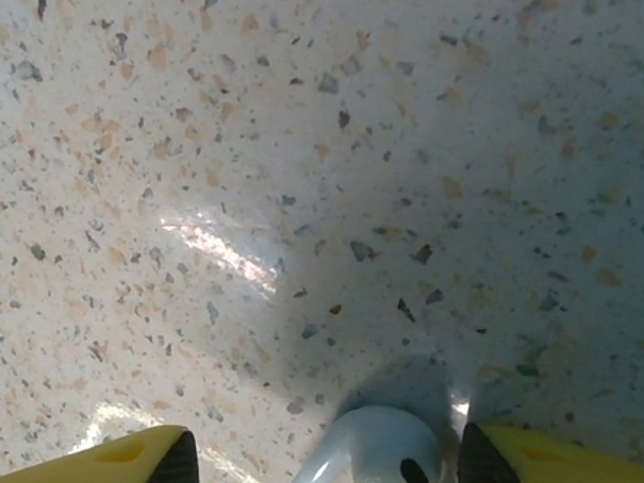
How far does the camera sit from the surface at (x=7, y=182)?
A. 17.0 inches
B. 8.8 inches
C. 4.5 inches
Answer: C
7 inches — is the surface at (x=506, y=316) closer than that to the camera?
A. Yes
B. No
Answer: A
Pick the farther one: the surface at (x=3, y=293) or the surface at (x=222, y=21).
A. the surface at (x=222, y=21)
B. the surface at (x=3, y=293)
Answer: B
Range to the surface at (x=425, y=360)?
A. 3.7 inches
B. 1.7 inches
Answer: A
Say how far the surface at (x=425, y=360) is from the surface at (x=3, y=293).
A. 6.4 inches
B. 2.1 inches
C. 3.7 inches
Answer: C
Does the surface at (x=155, y=443) sit beyond the 2.3 inches mark from the camera?
A. Yes
B. No
Answer: A
How far back from the lens is the surface at (x=576, y=147)?
A. 3.0 inches
B. 2.0 inches
C. 1.3 inches
Answer: A
Please determine how far apart the surface at (x=506, y=316) and the surface at (x=7, y=182) are.
A. 3.9 inches
B. 2.5 inches
C. 1.0 inches
D. 1.6 inches
Answer: A
